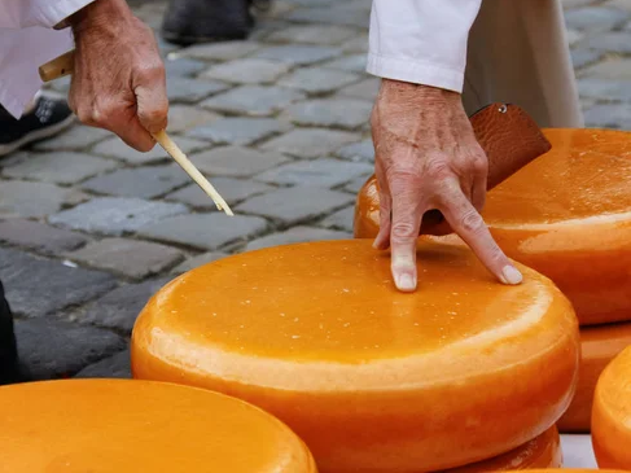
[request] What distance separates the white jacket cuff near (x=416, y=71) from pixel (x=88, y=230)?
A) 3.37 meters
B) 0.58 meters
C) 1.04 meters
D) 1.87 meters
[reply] C) 1.04 meters
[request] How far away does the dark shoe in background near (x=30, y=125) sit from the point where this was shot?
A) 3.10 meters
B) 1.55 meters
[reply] A) 3.10 meters
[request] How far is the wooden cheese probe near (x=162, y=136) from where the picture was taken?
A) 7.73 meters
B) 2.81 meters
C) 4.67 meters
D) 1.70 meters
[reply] D) 1.70 meters
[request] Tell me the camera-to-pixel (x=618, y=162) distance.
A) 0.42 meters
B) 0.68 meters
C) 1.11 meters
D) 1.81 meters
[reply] D) 1.81 meters
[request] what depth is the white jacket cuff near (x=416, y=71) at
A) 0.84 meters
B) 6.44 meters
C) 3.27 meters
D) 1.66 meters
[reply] D) 1.66 meters
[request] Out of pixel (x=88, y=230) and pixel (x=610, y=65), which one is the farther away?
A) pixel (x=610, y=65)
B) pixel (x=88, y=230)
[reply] A) pixel (x=610, y=65)
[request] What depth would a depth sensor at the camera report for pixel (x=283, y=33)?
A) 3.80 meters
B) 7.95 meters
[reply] A) 3.80 meters
